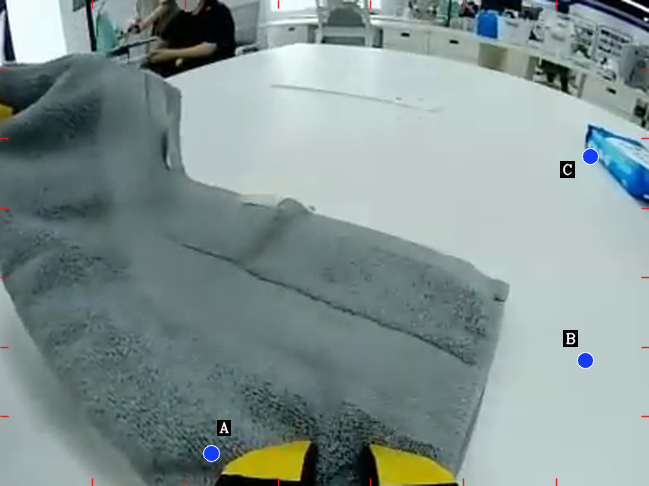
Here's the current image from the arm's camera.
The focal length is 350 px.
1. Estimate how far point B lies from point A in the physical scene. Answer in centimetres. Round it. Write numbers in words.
nineteen centimetres
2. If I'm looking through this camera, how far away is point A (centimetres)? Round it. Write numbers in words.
ten centimetres
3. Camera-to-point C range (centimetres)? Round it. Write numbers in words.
thirty-eight centimetres
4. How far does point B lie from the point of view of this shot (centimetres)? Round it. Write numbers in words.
fourteen centimetres
